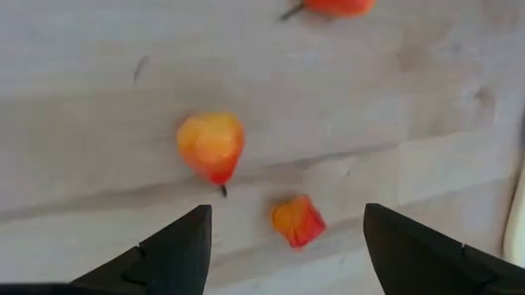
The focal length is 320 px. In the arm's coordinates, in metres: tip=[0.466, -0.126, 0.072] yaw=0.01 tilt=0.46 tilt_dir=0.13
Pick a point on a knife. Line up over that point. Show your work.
Knife: at (518, 224)
Going straight down, the gripper lands at: (233, 173)
Error right in the image ~ 0.269 m
Error up in the image ~ -0.091 m
Image right, in the arm's axes = (cos(yaw), sin(yaw)) = (cos(0.01), sin(0.01)) = (1.000, 0.010)
Image up, in the arm's axes = (-sin(yaw), cos(yaw)) = (-0.010, 1.000)
Move = error right * image right + error up * image up = 0.269 * (1.000, 0.010) + (-0.091) * (-0.010, 1.000) = (0.270, -0.088) m
Target = tip + move = (0.466, -0.126) + (0.270, -0.088) = (0.736, -0.214) m
Length of the move = sqrt(0.270**2 + (-0.088)**2) = 0.284 m
Lined up to begin with (within 0.02 m)? 0.284 >= 0.02, so no
